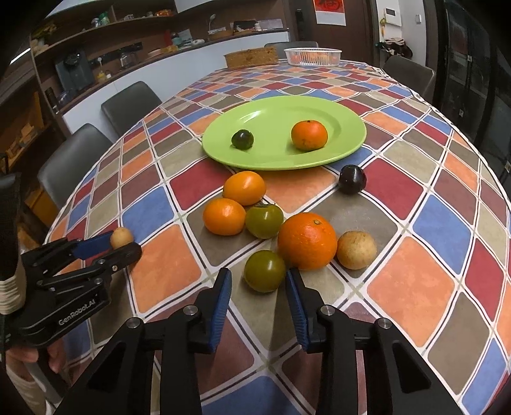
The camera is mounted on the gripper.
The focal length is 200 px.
Q1. Please tell me the depth of the green tomato @ (263,219) as seen from the camera. Answer in cm. Round it.
A1. 14

Q2. Find the true width of the orange @ (306,241). Answer in cm. Round it.
A2. 4

Q3. Depth to the green plate, please. Answer in cm. Round it.
A3. 28

Q4. What's the camera's distance to the orange @ (306,241), in cm? Round it.
A4. 11

